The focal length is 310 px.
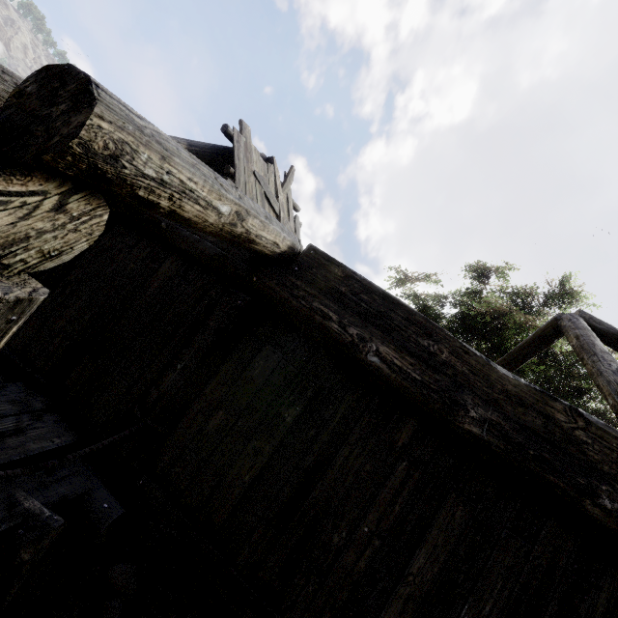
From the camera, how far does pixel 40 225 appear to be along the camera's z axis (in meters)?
1.40

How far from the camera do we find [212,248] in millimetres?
3430

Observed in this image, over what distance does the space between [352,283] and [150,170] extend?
2187 mm

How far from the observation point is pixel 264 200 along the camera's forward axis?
8.11 m

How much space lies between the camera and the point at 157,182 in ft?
4.97

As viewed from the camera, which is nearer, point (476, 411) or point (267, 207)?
point (476, 411)

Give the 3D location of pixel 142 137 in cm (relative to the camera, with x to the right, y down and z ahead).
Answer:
(-73, -75, 136)

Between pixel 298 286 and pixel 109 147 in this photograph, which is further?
pixel 298 286

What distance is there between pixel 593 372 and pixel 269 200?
304 inches

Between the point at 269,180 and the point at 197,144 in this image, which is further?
the point at 269,180

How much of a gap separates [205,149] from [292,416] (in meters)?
6.91

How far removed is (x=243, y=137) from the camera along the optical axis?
7.81 metres

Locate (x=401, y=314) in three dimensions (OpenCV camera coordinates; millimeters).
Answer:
(931, 54, 3119)

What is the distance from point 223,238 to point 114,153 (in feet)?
3.91

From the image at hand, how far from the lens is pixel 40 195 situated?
52.2 inches

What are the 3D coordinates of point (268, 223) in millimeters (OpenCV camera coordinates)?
(-349, -744, 2689)

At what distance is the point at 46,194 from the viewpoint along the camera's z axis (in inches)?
53.0

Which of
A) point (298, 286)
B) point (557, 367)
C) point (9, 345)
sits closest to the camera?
point (298, 286)

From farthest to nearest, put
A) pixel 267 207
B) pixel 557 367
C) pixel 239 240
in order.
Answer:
1. pixel 557 367
2. pixel 267 207
3. pixel 239 240

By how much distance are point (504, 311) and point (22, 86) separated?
13.5m

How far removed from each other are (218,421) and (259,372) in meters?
0.62

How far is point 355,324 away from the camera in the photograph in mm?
3061

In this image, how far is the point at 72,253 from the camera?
160cm
